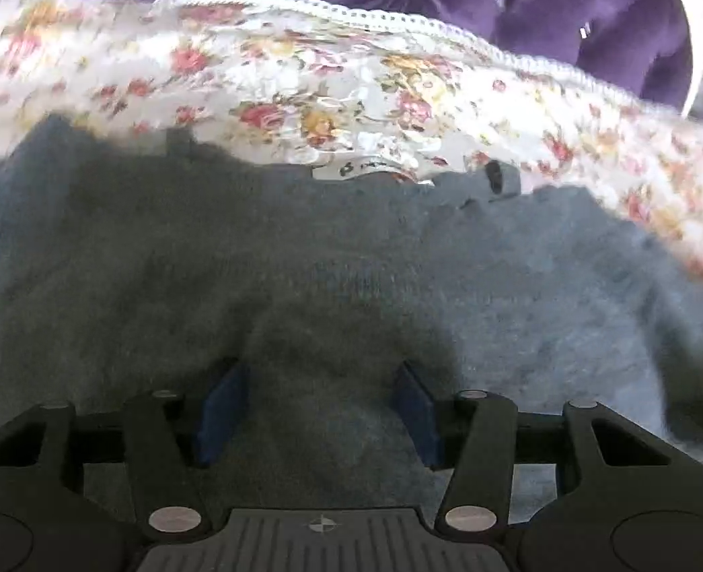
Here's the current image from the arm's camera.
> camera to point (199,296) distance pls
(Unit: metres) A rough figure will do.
Close to 0.16 metres.
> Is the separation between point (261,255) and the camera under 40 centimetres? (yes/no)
Yes
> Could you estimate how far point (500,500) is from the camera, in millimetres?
About 67 millimetres.
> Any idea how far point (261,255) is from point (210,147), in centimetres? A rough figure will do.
7 centimetres
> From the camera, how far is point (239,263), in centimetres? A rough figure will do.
It's roughly 17 centimetres from the lens.
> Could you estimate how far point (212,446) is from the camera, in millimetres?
Roughly 102 millimetres from the viewpoint.
